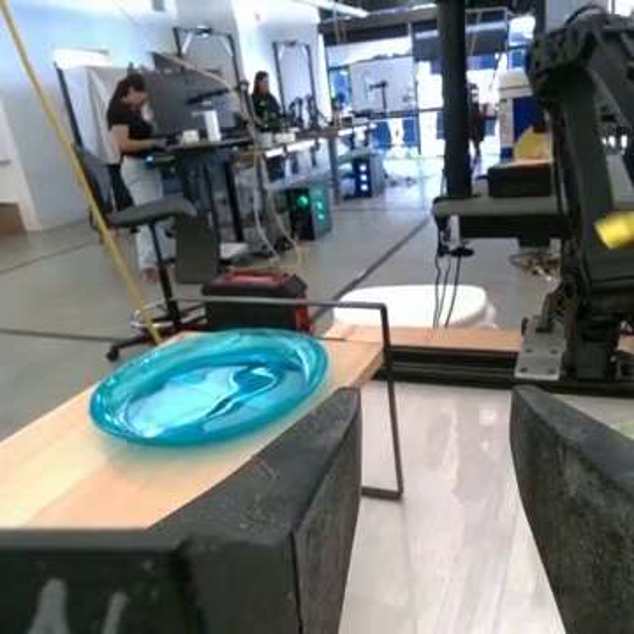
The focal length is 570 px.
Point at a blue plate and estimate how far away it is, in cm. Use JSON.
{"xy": [213, 384], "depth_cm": 39.1}
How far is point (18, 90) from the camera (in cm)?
485.1
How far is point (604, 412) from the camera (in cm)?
59.4
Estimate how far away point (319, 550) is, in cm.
7.2
